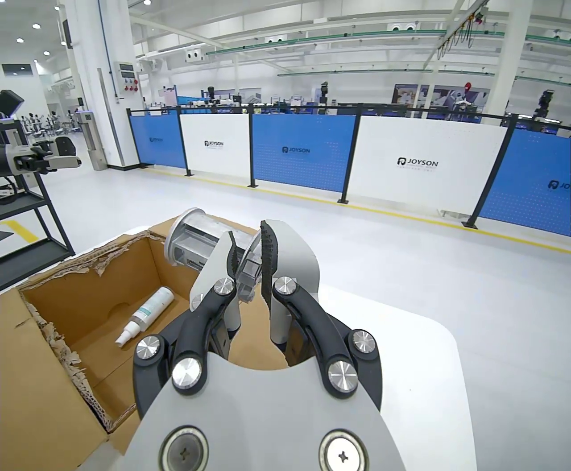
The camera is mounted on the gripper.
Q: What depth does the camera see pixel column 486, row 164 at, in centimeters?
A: About 204.2 centimeters.
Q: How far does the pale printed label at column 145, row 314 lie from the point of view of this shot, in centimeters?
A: 43.4 centimeters, roughly.
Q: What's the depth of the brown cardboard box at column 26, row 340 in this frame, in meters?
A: It's 0.251 meters away.
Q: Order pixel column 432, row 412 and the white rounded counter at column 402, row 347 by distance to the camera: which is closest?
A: Pixel column 432, row 412 is the nearer one.
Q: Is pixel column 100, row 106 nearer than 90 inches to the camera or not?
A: no
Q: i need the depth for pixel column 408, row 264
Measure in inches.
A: 68.6 inches or so.
